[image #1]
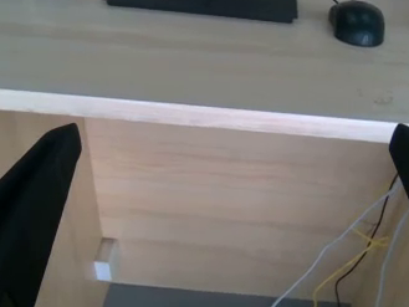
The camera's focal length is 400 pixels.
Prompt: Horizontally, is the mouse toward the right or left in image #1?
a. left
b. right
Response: b

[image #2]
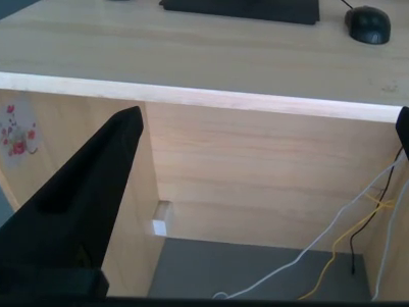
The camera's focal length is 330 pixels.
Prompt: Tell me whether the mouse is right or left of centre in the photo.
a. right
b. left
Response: a

